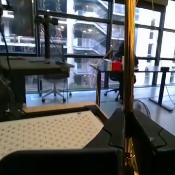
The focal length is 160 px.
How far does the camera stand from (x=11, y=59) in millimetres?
1365

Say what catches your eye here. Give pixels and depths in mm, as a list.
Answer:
- gold stem (128, 58): 95 mm

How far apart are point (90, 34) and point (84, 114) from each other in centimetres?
366.9

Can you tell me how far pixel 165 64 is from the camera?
437.7 centimetres

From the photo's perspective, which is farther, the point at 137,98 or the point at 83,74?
the point at 83,74

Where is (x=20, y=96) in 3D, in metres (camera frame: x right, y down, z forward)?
(-0.429, 0.059, 1.110)

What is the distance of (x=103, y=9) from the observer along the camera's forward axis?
12.137 feet

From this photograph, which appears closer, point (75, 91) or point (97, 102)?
point (97, 102)

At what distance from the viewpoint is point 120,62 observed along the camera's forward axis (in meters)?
2.33

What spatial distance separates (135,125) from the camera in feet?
0.26

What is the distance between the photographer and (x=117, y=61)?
2.37m

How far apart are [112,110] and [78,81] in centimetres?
133.4

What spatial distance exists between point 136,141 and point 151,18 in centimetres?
461.9

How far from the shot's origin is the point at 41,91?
366.9 cm

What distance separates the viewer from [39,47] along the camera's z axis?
356.7 cm

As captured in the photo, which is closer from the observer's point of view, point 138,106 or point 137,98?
point 138,106

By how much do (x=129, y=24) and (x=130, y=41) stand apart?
0.035 ft

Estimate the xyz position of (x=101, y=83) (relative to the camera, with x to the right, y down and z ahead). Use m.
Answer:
(0.371, -0.104, 3.957)
